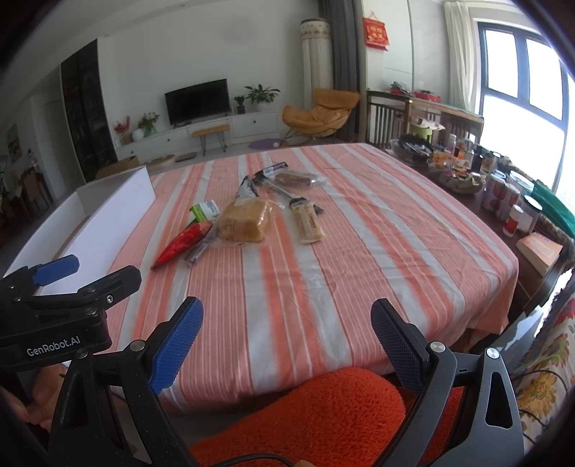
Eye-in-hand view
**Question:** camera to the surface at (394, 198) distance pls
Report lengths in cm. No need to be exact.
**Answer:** ~44 centimetres.

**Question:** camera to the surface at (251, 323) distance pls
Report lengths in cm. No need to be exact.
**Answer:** ~24 centimetres.

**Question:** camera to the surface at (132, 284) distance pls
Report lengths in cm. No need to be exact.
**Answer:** ~12 centimetres.

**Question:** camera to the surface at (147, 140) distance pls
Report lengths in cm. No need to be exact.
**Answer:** ~237 centimetres.

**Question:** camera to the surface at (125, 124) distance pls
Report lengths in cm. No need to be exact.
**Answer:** ~224 centimetres.

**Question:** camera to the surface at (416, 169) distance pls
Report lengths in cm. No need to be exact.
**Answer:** ~74 centimetres.

